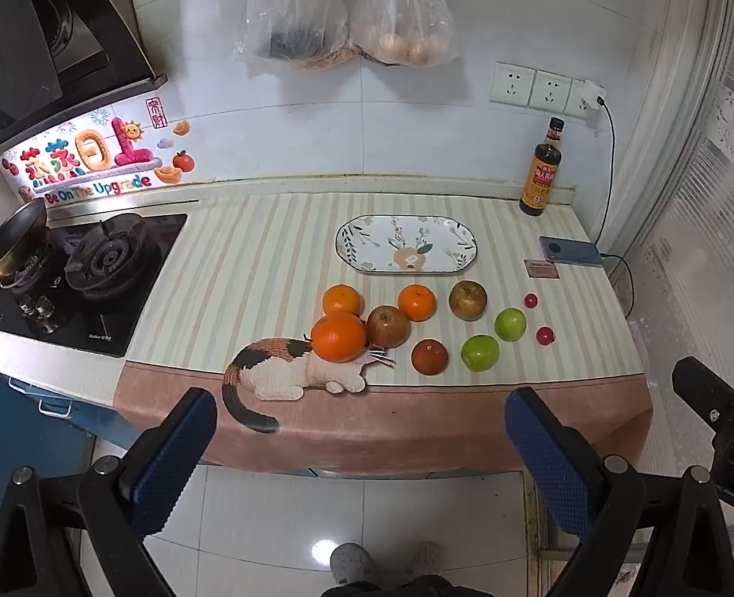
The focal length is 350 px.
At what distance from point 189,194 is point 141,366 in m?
0.48

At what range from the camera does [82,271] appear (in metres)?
0.62

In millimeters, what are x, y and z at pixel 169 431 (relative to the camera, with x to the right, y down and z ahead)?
(-57, 39, 85)

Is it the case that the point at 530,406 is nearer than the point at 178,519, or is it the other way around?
the point at 530,406

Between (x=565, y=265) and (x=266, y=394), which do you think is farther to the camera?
(x=565, y=265)

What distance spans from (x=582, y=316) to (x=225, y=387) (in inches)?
25.87

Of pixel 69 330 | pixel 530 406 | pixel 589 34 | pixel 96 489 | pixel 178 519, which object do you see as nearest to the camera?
pixel 96 489

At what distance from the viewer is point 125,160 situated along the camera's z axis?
707mm

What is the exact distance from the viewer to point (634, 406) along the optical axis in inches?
18.72

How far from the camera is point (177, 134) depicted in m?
0.67

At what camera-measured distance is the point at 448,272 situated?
634 millimetres

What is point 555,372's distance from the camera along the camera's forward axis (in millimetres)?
527

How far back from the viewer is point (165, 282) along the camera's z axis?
0.65 m

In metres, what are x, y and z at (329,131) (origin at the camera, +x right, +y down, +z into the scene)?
(-0.080, -0.356, 0.687)

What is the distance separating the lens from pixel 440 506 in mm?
1046

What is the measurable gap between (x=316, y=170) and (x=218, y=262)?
12.06 inches

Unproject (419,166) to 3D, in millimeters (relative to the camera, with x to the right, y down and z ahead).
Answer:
(120, -299, 757)

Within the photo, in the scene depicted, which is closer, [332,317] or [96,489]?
[96,489]

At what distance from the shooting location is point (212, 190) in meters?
0.80

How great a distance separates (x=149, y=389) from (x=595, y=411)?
76.2 centimetres

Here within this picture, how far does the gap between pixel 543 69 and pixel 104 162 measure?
1.09m

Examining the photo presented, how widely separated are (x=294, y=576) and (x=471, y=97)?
57.03 inches

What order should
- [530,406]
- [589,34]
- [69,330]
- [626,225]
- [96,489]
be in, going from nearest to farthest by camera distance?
[96,489], [530,406], [589,34], [69,330], [626,225]
